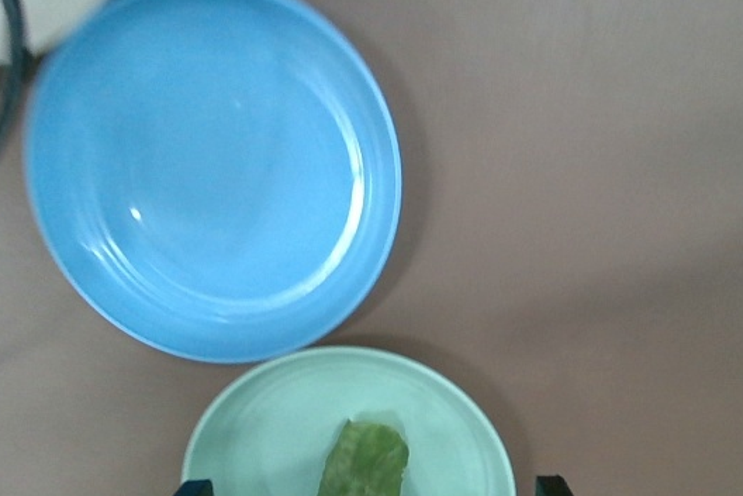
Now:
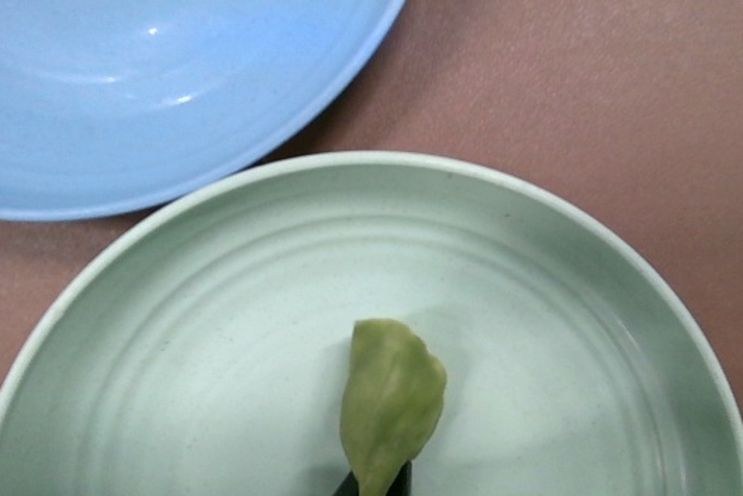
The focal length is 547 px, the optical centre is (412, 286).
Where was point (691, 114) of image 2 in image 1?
[531, 289]
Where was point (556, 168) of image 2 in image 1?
[458, 317]
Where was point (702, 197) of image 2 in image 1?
[536, 331]
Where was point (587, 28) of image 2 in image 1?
[475, 246]
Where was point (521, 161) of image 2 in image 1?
[440, 313]
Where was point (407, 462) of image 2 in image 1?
on the gripper
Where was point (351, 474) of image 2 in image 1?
on the gripper
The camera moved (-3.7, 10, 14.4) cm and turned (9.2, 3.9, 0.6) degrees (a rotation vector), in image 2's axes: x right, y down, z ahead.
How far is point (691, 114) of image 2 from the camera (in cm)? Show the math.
Match in image 1: (531, 289)
Lens distortion: small
With the camera's turn undone = (531, 289) rotated by (-9.2, -3.9, -0.6) degrees = (494, 376)
Shift in y = 376 - 114 = 262 px
Pixels from centre = 376 - 286 = 90 px
Depth = (focal length × move down - pixels from centre × move ahead) / shift = (547 × 10 - 90 × 14.4) / 262 = (5470 - 1296) / 262 = 4174 / 262 = 15.9 cm
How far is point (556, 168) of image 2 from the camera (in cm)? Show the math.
Match in image 1: (458, 317)
Lens distortion: small
With the camera's turn undone = (458, 317) rotated by (-9.2, -3.9, -0.6) degrees = (422, 406)
Shift in y = 406 - 168 = 238 px
Pixels from centre = 406 - 286 = 120 px
Depth = (focal length × move down - pixels from centre × move ahead) / shift = (547 × 10 - 120 × 14.4) / 238 = (5470 - 1728) / 238 = 3742 / 238 = 15.7 cm
